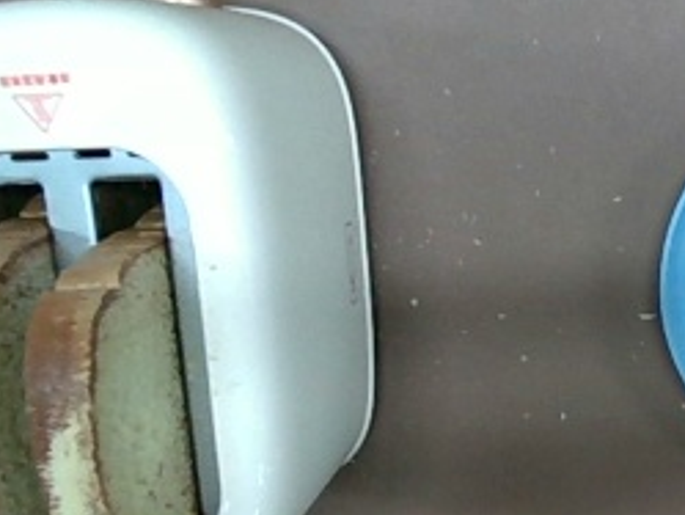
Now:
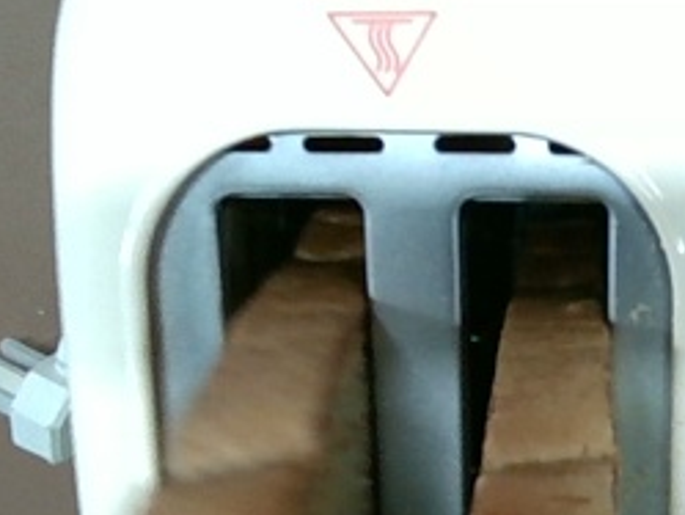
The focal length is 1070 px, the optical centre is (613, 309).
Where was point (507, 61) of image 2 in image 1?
[99, 114]
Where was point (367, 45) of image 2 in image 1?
[32, 110]
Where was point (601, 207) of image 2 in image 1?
[157, 181]
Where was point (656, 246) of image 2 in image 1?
[179, 197]
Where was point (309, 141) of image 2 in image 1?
[13, 156]
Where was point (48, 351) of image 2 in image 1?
out of view
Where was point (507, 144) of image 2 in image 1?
[108, 153]
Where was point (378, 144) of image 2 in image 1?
[46, 156]
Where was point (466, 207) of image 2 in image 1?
[93, 184]
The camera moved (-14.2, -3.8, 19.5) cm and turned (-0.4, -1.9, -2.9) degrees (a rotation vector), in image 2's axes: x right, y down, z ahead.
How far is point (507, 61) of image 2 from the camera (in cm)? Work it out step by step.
Match in image 1: (99, 114)
Lens distortion: small
Without the rotation = (99, 114) rotated by (0.4, 1.9, 2.9) degrees = (152, 85)
Shift in x = 152 - 507 = -355 px
Pixels from centre = 152 - 613 = -461 px
Depth = (focal length × move right - pixels from centre × move ahead) / shift = (1070 × (-14.2) - (-461) × 19.5) / (-355) = (-15194 - (-8989.5)) / (-355) = -6204.5 / (-355) = 17.5 cm
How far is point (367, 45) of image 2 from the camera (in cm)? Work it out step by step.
Match in image 1: (32, 110)
Lens distortion: small
Without the rotation = (32, 110) rotated by (0.4, 1.9, 2.9) degrees = (87, 78)
Shift in x = 87 - 367 = -280 px
Pixels from centre = 87 - 613 = -526 px
Depth = (focal length × move right - pixels from centre × move ahead) / shift = (1070 × (-14.2) - (-526) × 19.5) / (-280) = (-15194 - (-10257)) / (-280) = -4937 / (-280) = 17.6 cm
